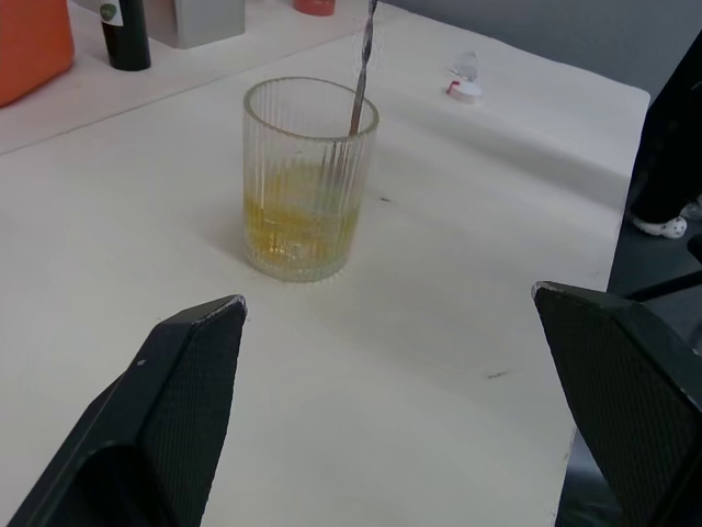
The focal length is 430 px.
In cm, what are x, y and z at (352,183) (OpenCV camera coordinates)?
(0.2, -4.2, 22.7)

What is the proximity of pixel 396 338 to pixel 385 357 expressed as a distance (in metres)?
0.015

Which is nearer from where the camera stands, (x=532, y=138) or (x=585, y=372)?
(x=585, y=372)

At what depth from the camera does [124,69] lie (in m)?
0.408

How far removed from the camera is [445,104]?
46.9 centimetres

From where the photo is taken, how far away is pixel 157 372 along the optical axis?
65mm

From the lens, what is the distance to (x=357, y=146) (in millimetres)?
208

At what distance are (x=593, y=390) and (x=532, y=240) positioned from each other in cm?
25.7

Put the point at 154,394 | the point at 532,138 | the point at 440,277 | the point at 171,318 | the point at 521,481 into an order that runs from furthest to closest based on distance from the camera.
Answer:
the point at 532,138, the point at 440,277, the point at 521,481, the point at 171,318, the point at 154,394

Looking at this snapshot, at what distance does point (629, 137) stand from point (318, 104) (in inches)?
16.23

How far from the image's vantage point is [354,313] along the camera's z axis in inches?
9.60

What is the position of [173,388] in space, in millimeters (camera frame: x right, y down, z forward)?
(-26, 18, 65)

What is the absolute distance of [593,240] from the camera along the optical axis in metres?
0.330

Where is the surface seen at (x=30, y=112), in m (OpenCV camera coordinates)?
(-0.253, -0.121, 0.339)

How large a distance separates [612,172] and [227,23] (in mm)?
448

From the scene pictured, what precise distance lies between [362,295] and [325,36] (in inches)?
17.60

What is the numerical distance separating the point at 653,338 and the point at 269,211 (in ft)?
0.616

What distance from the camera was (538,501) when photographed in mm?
182

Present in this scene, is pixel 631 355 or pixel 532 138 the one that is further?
pixel 532 138

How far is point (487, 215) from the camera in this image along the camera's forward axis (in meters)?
0.333

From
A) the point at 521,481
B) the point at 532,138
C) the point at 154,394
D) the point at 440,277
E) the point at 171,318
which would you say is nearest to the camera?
the point at 154,394

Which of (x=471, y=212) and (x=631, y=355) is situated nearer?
(x=631, y=355)

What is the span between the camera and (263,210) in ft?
0.751
